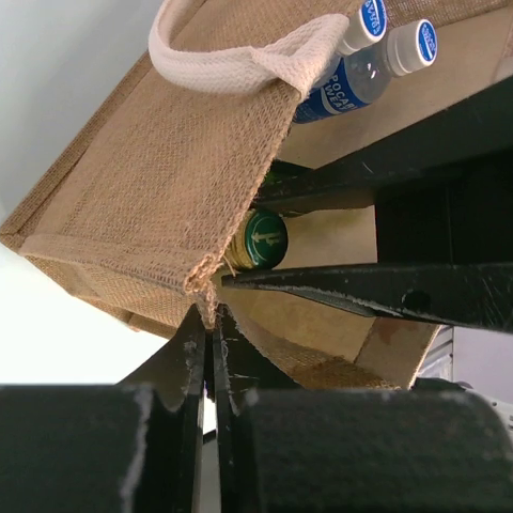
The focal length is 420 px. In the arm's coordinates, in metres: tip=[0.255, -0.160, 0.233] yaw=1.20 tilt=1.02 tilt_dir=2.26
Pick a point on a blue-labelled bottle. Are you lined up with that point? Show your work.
Blue-labelled bottle: at (408, 48)
Going straight down, the gripper lands at: (36, 273)
Gap right in the image ≈ 0.181 m
Gap up in the image ≈ 0.149 m
Image right, in the arm's axes = (cos(yaw), sin(yaw)) = (cos(1.20), sin(1.20)) = (0.362, 0.932)
Image up, in the arm's axes = (-sin(yaw), cos(yaw)) = (-0.932, 0.362)
Move = gap right × image right + gap up × image up = 0.181 × (0.362, 0.932) + 0.149 × (-0.932, 0.362) = (-0.073, 0.223) m
Target = tip + move = (0.255, -0.160) + (-0.073, 0.223) = (0.182, 0.063) m
Distance to move = √((-0.073)² + 0.223²) = 0.235 m
Lined up (within 0.02 m)? 0.235 ≥ 0.02, so no
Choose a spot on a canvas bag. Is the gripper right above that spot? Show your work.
Canvas bag: at (130, 229)
Going straight down, the gripper lands at: (36, 273)
Gap right in the image ≈ -0.018 m (as if seen from straight overhead; perspective puts the point's pixel right of the landing spot)
Gap up in the image ≈ 0.029 m
Image right, in the arm's axes = (cos(yaw), sin(yaw)) = (cos(1.20), sin(1.20)) = (0.362, 0.932)
Image up, in the arm's axes = (-sin(yaw), cos(yaw)) = (-0.932, 0.362)
Move = gap right × image right + gap up × image up = -0.018 × (0.362, 0.932) + 0.029 × (-0.932, 0.362) = (-0.034, -0.006) m
Target = tip + move = (0.255, -0.160) + (-0.034, -0.006) = (0.221, -0.166) m
Distance to move = √((-0.034)² + (-0.006)²) = 0.035 m
Lined up (within 0.02 m)? 0.035 ≥ 0.02, so no
